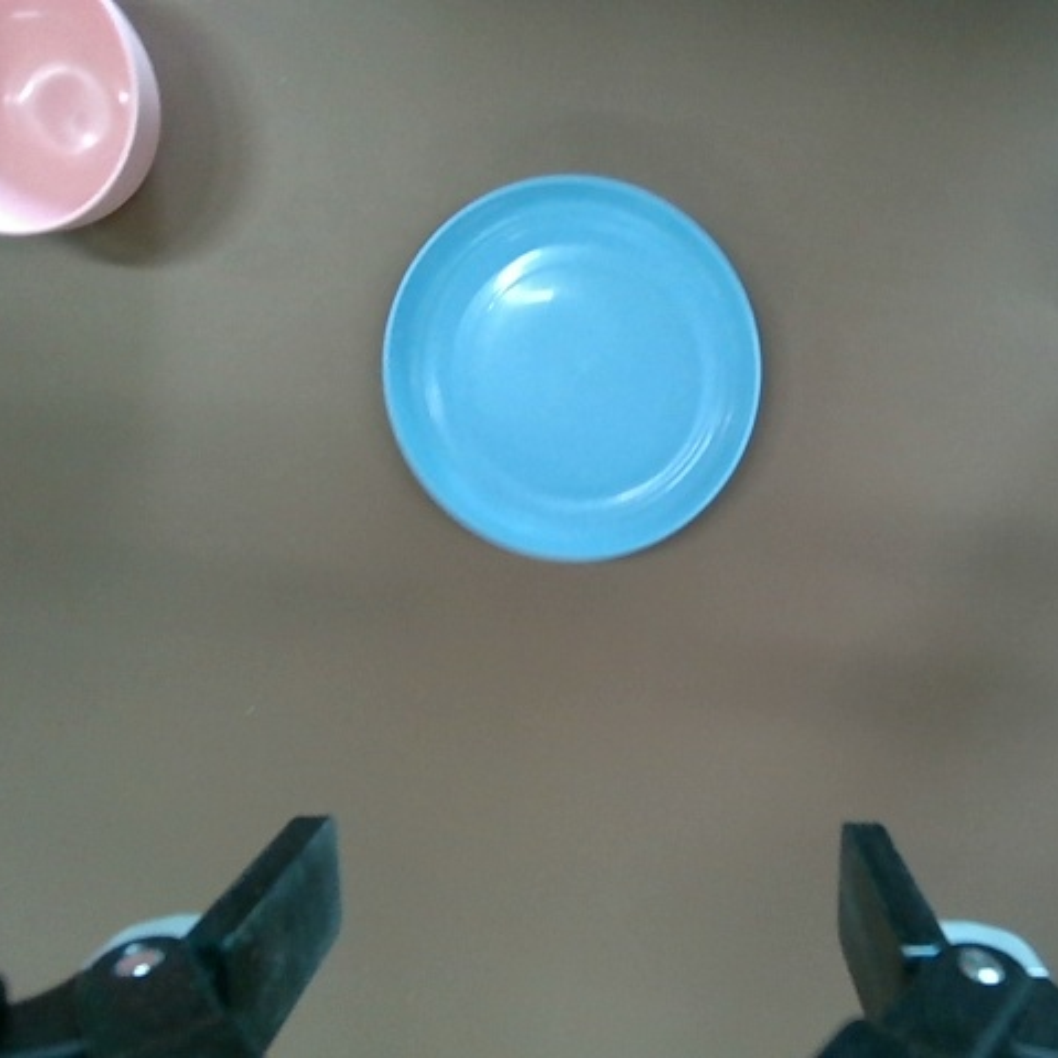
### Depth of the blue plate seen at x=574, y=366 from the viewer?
About 0.468 meters.

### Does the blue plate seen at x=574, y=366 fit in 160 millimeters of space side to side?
No.

